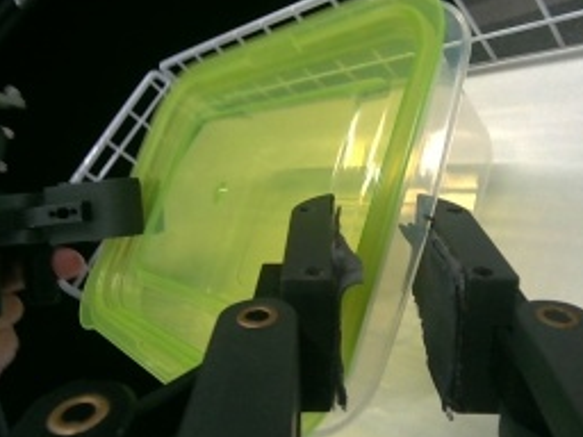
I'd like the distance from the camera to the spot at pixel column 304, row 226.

0.093 m

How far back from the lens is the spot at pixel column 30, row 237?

0.205 m

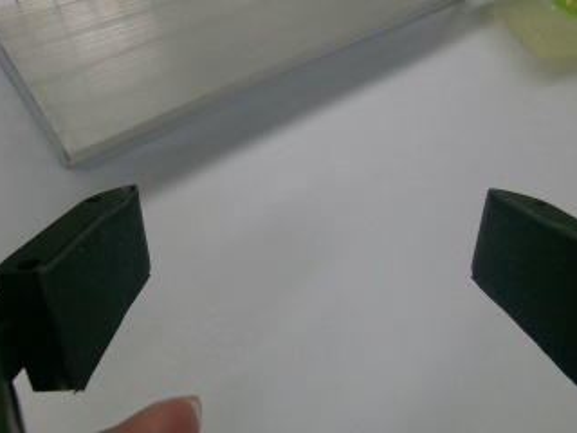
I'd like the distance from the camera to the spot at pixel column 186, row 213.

0.236 m

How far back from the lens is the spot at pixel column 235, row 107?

0.282 m

